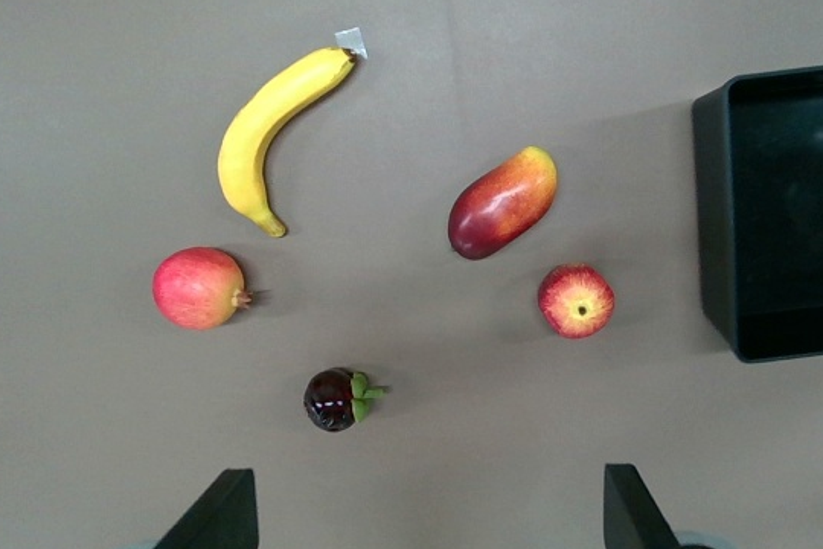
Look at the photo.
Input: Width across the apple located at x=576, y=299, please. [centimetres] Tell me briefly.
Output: 6.4cm, roughly.
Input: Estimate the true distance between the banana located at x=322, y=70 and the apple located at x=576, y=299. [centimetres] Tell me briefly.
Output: Roughly 30.5cm.
